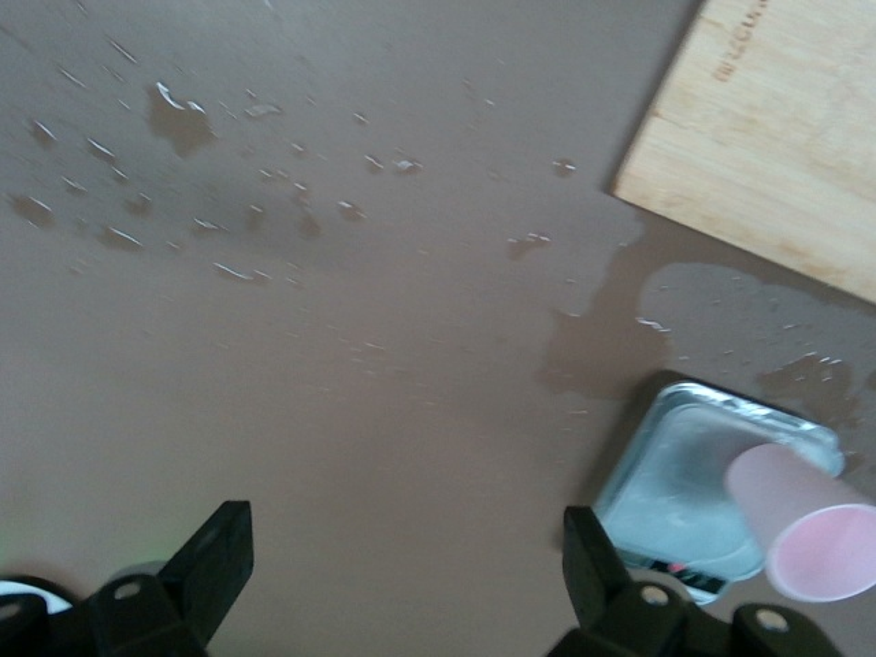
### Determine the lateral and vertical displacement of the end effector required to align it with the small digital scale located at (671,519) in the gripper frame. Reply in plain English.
You'd move 19.4 centimeters right and 10.9 centimeters down.

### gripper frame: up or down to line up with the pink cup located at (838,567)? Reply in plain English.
It's down.

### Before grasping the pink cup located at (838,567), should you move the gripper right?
Yes.

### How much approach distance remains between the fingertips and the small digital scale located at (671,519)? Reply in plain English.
Close to 25.2 centimeters.

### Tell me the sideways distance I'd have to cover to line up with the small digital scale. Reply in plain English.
It's 19.4 centimeters right.

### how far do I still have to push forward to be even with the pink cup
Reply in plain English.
Something like 16.0 centimeters.

